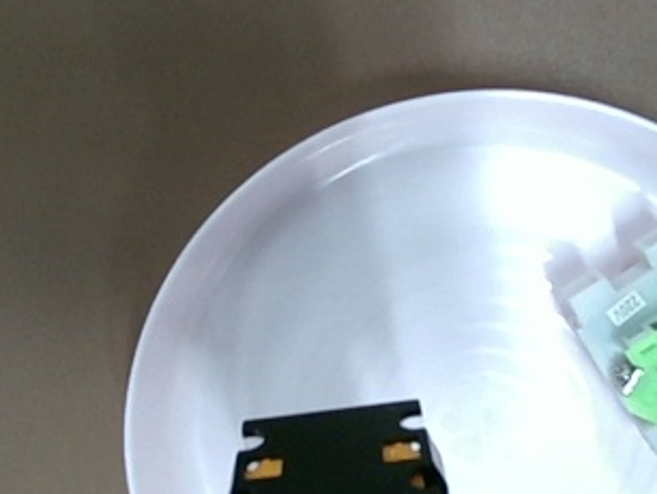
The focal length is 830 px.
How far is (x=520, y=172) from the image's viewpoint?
204 mm

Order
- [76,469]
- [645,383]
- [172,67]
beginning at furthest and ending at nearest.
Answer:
[76,469] > [172,67] > [645,383]

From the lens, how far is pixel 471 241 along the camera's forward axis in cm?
21.2

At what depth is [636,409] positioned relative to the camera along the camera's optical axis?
19.2cm

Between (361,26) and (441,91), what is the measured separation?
0.025m

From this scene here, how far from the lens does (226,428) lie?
0.224 metres

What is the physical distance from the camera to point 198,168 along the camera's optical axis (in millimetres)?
216

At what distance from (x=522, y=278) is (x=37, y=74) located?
133mm

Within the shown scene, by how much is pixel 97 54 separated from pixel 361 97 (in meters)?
0.066

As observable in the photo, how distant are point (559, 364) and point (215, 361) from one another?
91 mm

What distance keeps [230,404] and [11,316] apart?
63 mm

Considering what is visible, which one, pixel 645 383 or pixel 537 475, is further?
pixel 537 475

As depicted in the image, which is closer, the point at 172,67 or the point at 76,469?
the point at 172,67

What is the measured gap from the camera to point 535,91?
20.6 centimetres

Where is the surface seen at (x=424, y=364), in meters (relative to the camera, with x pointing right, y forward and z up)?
(0.026, 0.220, -0.031)

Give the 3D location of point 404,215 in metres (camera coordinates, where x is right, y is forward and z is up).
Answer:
(0.020, 0.210, 0.008)

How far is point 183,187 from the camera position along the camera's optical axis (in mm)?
217

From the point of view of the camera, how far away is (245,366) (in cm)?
22.1

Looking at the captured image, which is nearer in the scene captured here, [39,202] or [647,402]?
[647,402]

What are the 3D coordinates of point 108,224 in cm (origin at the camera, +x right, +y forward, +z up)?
(-5.6, 22.1, 0.6)

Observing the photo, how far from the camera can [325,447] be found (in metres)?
0.147

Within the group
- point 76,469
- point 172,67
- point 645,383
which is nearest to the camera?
point 645,383

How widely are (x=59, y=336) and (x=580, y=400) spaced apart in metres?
0.141
